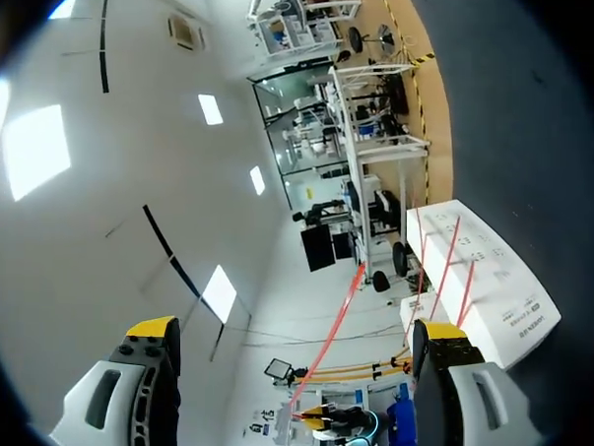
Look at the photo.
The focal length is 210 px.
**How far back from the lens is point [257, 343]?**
About 264.7 cm

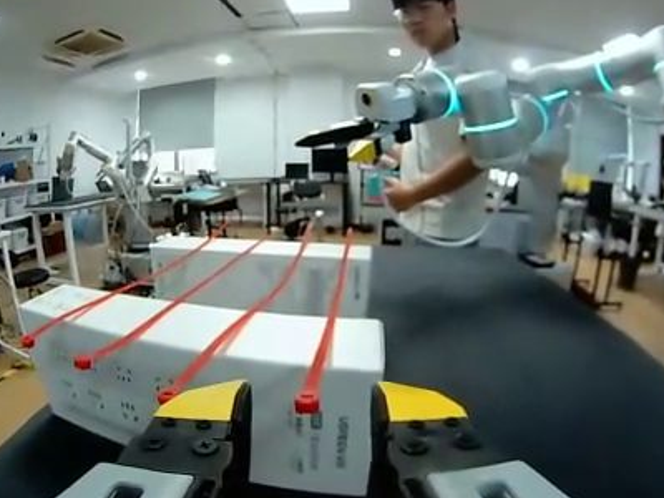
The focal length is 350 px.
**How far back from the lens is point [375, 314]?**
About 49.5 cm

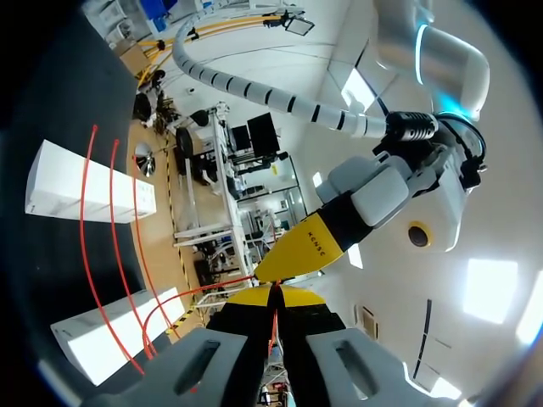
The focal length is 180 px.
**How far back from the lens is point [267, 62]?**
About 193.7 cm

